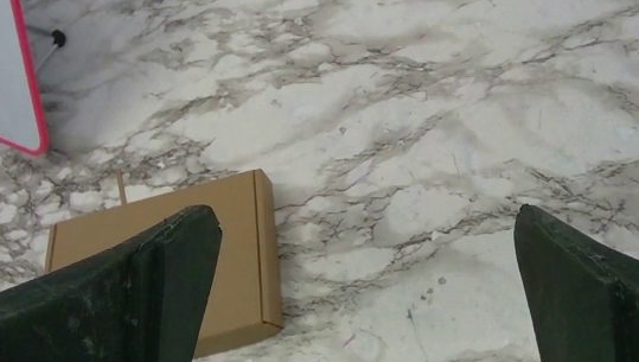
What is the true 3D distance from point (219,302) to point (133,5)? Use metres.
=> 0.413 m
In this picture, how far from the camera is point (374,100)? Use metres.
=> 0.481 m
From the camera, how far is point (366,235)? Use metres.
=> 0.430 m
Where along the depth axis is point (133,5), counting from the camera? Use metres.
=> 0.643 m
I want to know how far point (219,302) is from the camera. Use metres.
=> 0.409 m
